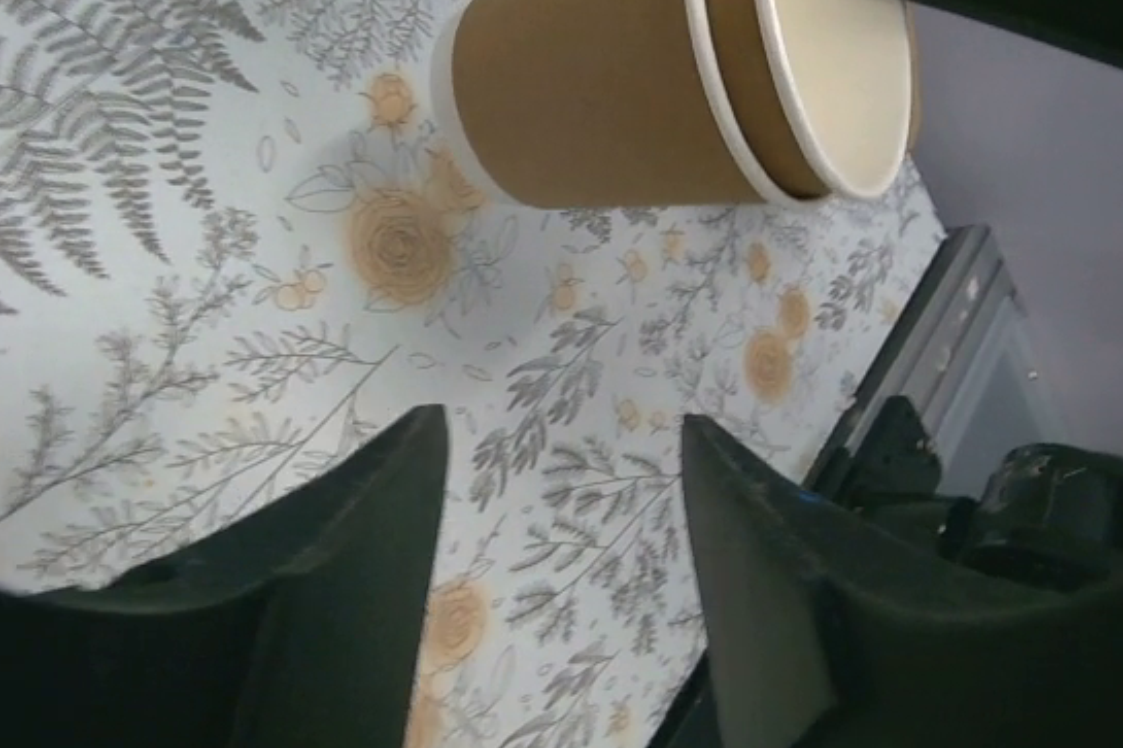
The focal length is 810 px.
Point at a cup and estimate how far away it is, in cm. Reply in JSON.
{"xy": [648, 66], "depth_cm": 16.9}
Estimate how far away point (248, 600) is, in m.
0.064
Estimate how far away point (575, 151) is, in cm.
19.7
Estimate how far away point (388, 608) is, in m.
0.102
